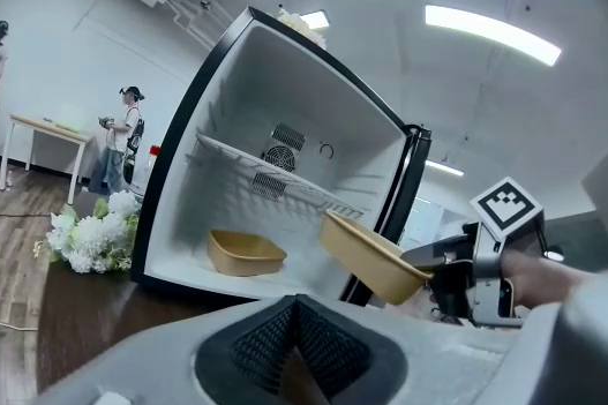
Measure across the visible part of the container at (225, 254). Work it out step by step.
Actual size: about 15.7 cm
Opposite edges: (208, 250), (284, 259)
Size in pixels = sqrt((284 - 208)^2 + (259 - 250)^2) = 77 px
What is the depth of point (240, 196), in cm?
44.3
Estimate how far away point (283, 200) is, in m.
0.49
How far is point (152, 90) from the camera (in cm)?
191.7
